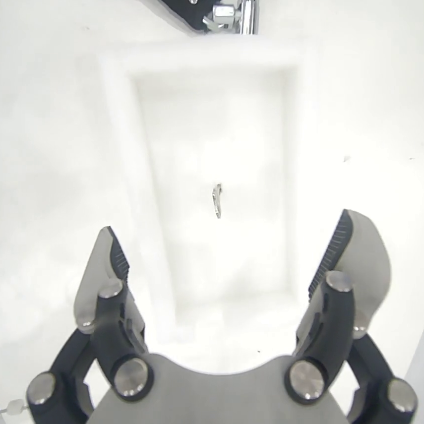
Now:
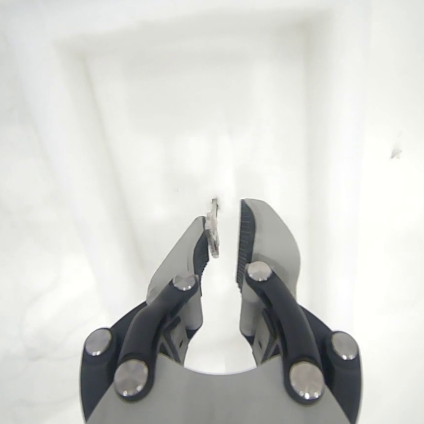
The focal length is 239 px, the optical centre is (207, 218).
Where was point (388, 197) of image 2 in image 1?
[340, 188]
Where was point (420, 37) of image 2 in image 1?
[359, 78]
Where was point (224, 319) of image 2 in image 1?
[221, 279]
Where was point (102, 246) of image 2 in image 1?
[130, 218]
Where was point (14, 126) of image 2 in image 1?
[73, 124]
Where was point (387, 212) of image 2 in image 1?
[339, 199]
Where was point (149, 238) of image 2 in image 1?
[167, 212]
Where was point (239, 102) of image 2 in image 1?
[237, 117]
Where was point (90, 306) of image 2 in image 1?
hidden
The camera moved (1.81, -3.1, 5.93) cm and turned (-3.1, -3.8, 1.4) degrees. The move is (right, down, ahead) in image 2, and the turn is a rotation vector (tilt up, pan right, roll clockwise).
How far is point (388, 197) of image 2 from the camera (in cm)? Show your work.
Same point in image 1: (340, 188)
Lens distortion: too large to triangulate
Estimated depth ≈ 16.9 cm
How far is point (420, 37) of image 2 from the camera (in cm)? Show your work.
Same point in image 1: (359, 78)
Lens distortion: too large to triangulate
Estimated depth ≈ 13.4 cm
